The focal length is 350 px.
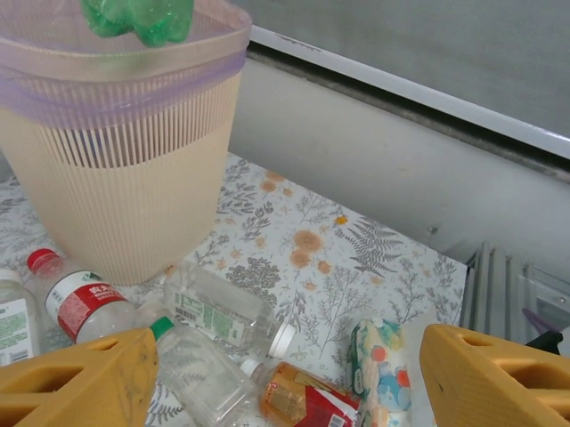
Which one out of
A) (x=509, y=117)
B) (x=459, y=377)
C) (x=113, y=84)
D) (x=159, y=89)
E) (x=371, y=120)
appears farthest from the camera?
(x=371, y=120)

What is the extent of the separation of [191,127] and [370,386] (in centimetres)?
32.2

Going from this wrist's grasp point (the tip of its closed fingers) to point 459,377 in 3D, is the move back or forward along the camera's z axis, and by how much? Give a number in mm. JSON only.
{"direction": "back", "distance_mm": 19}

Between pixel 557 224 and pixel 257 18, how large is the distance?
65.7 cm

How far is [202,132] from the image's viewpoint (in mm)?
372

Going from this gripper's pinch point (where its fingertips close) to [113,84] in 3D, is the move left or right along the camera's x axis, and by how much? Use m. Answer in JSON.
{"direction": "left", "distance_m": 0.127}

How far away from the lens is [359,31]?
583mm

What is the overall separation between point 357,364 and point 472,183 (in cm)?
43.5

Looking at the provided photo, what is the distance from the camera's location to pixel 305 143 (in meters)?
0.78

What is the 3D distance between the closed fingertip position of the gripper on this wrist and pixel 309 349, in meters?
0.37

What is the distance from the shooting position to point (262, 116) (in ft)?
2.60

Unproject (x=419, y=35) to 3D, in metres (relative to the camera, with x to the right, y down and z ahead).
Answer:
(0.216, -0.280, 0.544)

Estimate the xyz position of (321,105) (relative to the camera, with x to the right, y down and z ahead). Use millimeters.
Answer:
(83, -219, 709)

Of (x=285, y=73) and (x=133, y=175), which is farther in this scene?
(x=285, y=73)

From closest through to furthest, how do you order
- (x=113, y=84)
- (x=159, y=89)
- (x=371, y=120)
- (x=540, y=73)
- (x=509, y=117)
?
(x=113, y=84) → (x=159, y=89) → (x=540, y=73) → (x=509, y=117) → (x=371, y=120)

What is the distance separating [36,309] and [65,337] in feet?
0.15

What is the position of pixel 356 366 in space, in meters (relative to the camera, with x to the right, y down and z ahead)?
(0.087, 0.175, 0.401)

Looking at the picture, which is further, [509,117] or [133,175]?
[509,117]

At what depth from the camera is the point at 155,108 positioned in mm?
299

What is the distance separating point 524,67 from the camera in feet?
1.65

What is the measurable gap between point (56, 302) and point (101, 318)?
6.0cm

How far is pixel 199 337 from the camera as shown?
0.36 m

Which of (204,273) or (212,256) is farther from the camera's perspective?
(212,256)

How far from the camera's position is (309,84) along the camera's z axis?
2.286 ft

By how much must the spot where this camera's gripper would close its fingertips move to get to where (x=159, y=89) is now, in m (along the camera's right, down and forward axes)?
(-0.103, -0.139, 0.197)

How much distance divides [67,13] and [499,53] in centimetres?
58.1

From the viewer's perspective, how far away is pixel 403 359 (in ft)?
1.23
